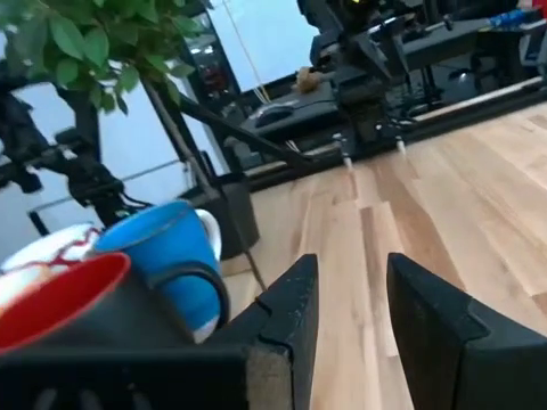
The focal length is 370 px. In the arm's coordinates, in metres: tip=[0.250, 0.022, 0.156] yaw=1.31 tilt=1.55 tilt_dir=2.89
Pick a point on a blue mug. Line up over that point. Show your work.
Blue mug: pixel (168, 237)
Where the gripper would land: below the image
Offset right in the image ~ -0.149 m
Offset up in the image ~ 0.169 m
Image right, in the arm's axes = (cos(yaw), sin(yaw)) = (cos(1.31), sin(1.31)) = (0.258, 0.966)
Image up, in the arm's axes = (-sin(yaw), cos(yaw)) = (-0.966, 0.258)
Move = offset right * image right + offset up * image up = -0.149 * (0.258, 0.966) + 0.169 * (-0.966, 0.258) = (-0.202, -0.100) m
New position = tip + move = (0.250, 0.022) + (-0.202, -0.100) = (0.048, -0.078) m
Distance to move = sqrt((-0.202)**2 + (-0.100)**2) = 0.225 m
Lined up before moving (within 0.02 m)? 0.225 >= 0.02, so no
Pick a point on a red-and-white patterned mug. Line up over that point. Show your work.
Red-and-white patterned mug: pixel (60, 249)
Where the gripper would land: below the image
Offset right in the image ~ -0.270 m
Offset up in the image ~ 0.203 m
Image right, in the arm's axes = (cos(yaw), sin(yaw)) = (cos(1.31), sin(1.31)) = (0.258, 0.966)
Image up, in the arm's axes = (-sin(yaw), cos(yaw)) = (-0.966, 0.258)
Move = offset right * image right + offset up * image up = -0.270 * (0.258, 0.966) + 0.203 * (-0.966, 0.258) = (-0.266, -0.208) m
New position = tip + move = (0.250, 0.022) + (-0.266, -0.208) = (-0.016, -0.186) m
Distance to move = sqrt((-0.266)**2 + (-0.208)**2) = 0.338 m
Lined up before moving (within 0.02 m)? 0.338 >= 0.02, so no
